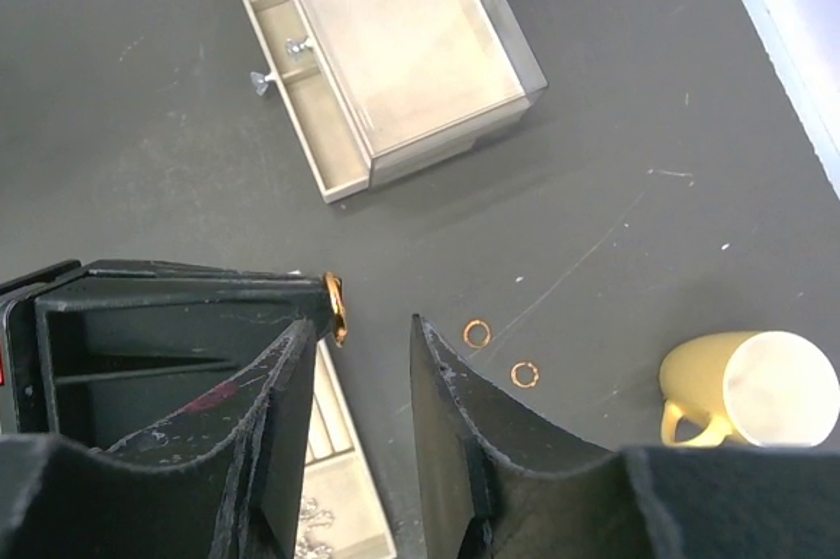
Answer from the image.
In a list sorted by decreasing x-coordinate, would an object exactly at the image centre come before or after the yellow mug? after
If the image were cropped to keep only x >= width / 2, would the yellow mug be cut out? no
